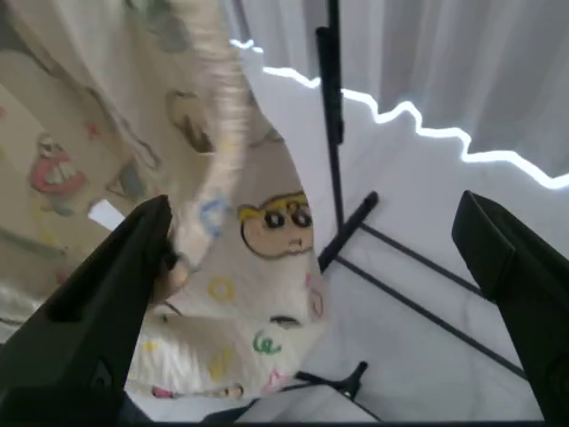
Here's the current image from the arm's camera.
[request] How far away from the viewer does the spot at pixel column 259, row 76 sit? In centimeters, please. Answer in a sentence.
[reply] The distance between the lens and the spot at pixel column 259, row 76 is 162.0 cm.
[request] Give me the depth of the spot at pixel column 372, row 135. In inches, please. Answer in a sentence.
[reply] The spot at pixel column 372, row 135 lies at roughly 53.3 in from the camera.
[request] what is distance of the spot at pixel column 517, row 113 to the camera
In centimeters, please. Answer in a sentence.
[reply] The distance between the lens and the spot at pixel column 517, row 113 is 112.2 cm.
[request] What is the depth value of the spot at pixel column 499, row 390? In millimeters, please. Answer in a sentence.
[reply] The spot at pixel column 499, row 390 sits 928 mm from the camera.
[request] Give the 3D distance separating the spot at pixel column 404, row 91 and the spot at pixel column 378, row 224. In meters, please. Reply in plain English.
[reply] Straight-line distance, the spot at pixel column 404, row 91 to the spot at pixel column 378, row 224: 0.506 m.
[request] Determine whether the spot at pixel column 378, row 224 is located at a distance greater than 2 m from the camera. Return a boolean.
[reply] False
